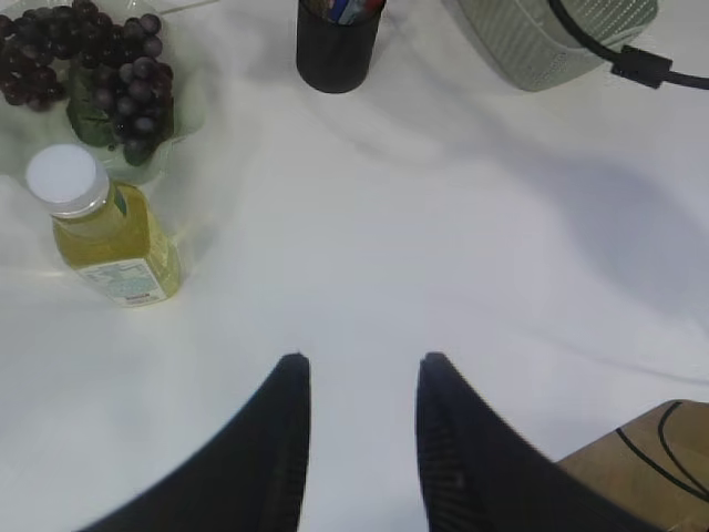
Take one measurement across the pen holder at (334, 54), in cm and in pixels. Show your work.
Actual size ~ 7.6 cm
Opposite edges: (297, 45), (373, 48)
Size in the image = sqrt((373 - 297)**2 + (48 - 45)**2) = 76 px
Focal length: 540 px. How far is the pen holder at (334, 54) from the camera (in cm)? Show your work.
Distance from the camera = focal length * actual size / size in the image = 540 * 7.6 / 76 = 54.0 cm
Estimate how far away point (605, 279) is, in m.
0.558
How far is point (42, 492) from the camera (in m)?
0.430
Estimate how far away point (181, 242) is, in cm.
51.2
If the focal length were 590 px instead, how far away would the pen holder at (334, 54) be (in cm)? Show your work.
Distance from the camera = focal length * actual size / size in the image = 590 * 7.6 / 76 = 59.0 cm
